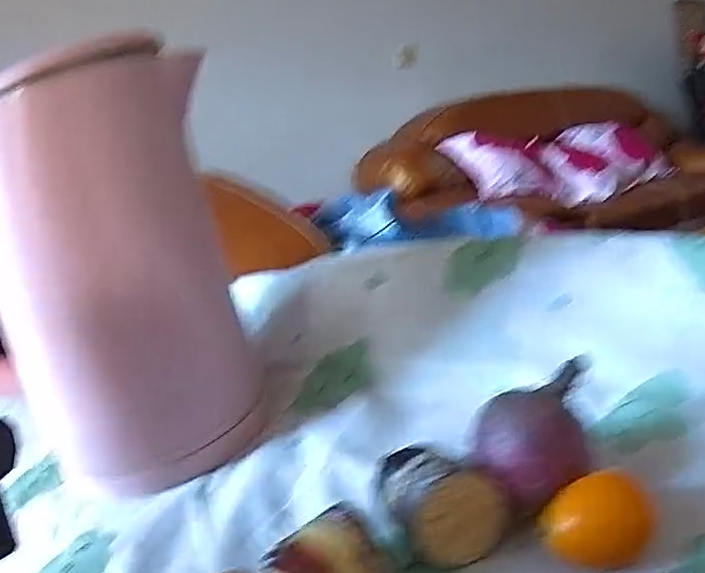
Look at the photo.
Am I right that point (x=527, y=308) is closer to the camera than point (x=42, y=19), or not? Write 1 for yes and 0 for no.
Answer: 1
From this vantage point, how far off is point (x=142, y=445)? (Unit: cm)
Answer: 30 centimeters.
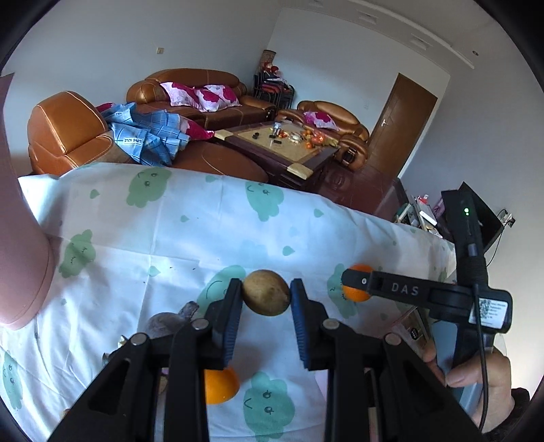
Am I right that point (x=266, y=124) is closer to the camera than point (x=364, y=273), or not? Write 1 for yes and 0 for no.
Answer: 0
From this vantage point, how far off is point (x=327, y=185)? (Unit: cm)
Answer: 255 centimeters.
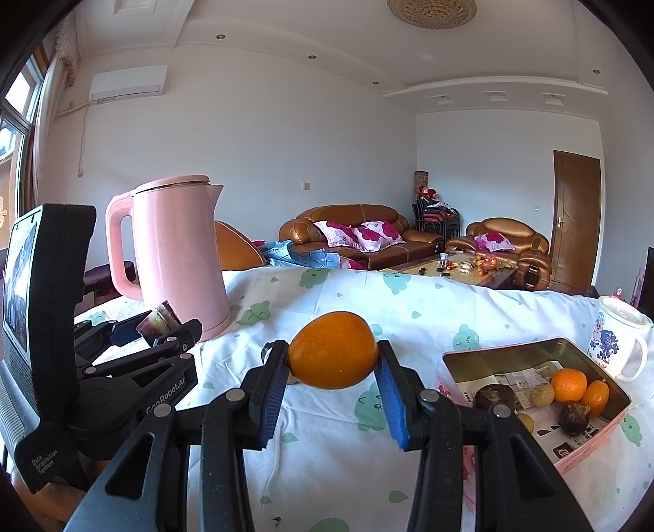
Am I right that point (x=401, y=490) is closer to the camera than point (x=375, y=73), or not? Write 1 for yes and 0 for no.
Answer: 1
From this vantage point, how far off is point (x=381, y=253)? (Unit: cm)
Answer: 259 centimeters.
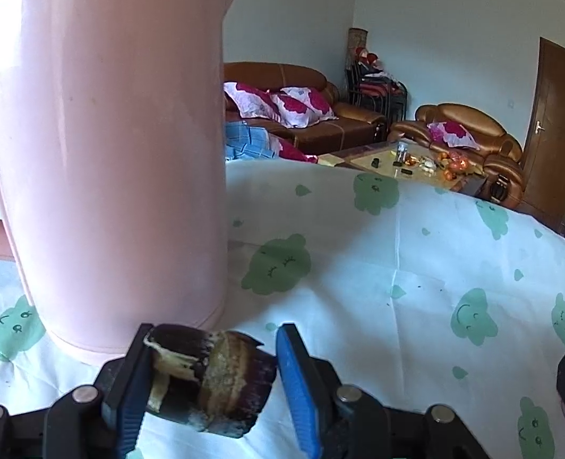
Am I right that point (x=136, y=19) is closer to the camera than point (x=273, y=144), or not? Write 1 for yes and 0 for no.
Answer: 1
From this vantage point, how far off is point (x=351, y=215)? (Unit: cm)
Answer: 27 centimeters.
